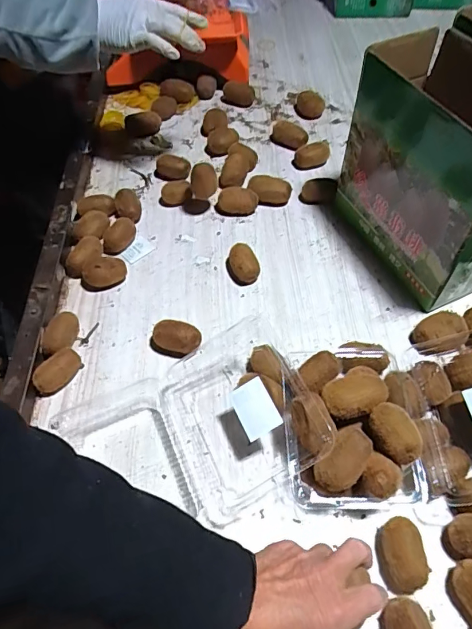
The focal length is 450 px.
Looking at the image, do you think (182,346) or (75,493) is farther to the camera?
(182,346)

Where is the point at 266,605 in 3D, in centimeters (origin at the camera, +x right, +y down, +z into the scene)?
(2.3, 22.3, 34.2)

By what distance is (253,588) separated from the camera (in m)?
0.345

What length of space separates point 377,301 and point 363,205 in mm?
162

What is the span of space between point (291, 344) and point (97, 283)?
11.85 inches

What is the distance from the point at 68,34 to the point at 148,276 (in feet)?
1.620

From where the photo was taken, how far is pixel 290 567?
14.70 inches

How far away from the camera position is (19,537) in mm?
278

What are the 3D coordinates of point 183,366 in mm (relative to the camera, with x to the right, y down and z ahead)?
(-68, 67, 581)

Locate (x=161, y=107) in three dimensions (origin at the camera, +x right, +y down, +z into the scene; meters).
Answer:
(-0.191, -0.530, 1.143)

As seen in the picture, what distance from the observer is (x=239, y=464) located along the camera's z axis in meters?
0.507

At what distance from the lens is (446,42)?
0.643 meters

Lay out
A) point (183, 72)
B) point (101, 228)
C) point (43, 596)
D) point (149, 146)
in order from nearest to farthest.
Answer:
point (43, 596) → point (101, 228) → point (149, 146) → point (183, 72)

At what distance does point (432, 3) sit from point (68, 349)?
5.319 ft

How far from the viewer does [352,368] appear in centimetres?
54.6

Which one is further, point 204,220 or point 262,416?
point 204,220

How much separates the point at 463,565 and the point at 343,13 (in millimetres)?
1524

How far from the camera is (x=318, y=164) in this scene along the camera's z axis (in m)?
0.904

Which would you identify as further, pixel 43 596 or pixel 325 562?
pixel 325 562

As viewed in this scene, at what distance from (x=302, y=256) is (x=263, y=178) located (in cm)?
19.9

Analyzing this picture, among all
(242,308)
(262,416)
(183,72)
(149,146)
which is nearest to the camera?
(262,416)

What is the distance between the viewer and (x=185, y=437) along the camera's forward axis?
0.524m

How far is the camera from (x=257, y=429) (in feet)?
1.548
